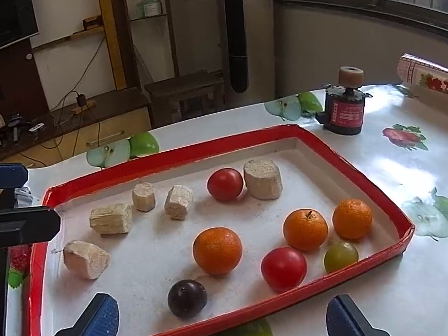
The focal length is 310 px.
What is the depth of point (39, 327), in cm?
18.3
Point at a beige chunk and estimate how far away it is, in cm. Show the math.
Position in the image: (262, 174)
Edges: (259, 158), (266, 199)
Span in the image = sqrt((266 - 259)**2 + (199 - 158)**2) = 42 px
Real span ~ 4.0 cm
Depth = focal length * real span / span in the image = 310 * 4.0 / 42 = 29.5 cm
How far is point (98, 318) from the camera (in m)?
0.098
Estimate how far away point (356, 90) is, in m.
0.383
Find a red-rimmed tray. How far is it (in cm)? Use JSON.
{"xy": [318, 176], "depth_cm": 32.4}
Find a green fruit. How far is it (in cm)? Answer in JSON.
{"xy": [340, 254], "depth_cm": 21.7}
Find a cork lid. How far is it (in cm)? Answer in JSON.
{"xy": [352, 78], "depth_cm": 35.1}
